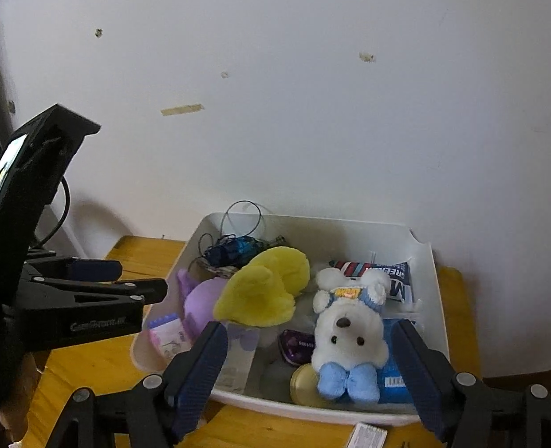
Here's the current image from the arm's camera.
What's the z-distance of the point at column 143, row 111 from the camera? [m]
It's about 0.329 meters away.
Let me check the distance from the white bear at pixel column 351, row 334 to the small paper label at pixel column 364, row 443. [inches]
Looks like 4.4 inches.
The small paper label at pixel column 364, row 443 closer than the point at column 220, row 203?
Yes
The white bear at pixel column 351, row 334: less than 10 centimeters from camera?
No
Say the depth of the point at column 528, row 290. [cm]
Somewhere near 33.2 centimeters.
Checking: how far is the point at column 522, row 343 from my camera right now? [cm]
It's 44.4 centimeters away.
